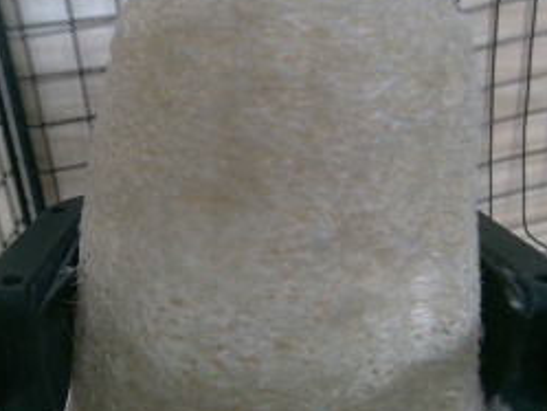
(1) Distance of pixel (359, 168) from the lens?
Solution: 6.3 cm.
(2) what's the real distance pixel (308, 168) to pixel (427, 401)
Solution: 3.6 cm.
(3) Tell me the distance from the camera to pixel (231, 163).
Solution: 6.1 cm.
(4) Quick one: depth of pixel (20, 376)?
Solution: 6.5 cm.
(5) Please compute the straight-line distance between pixel (359, 168) and pixel (231, 163).
Solution: 1.6 cm.
(6) How far off is pixel (367, 97) from whoever took this picture?
Solution: 6.3 cm.
(7) If I drew a straight line from pixel (88, 258) to pixel (367, 97), how long would it be?
Solution: 4.5 cm.
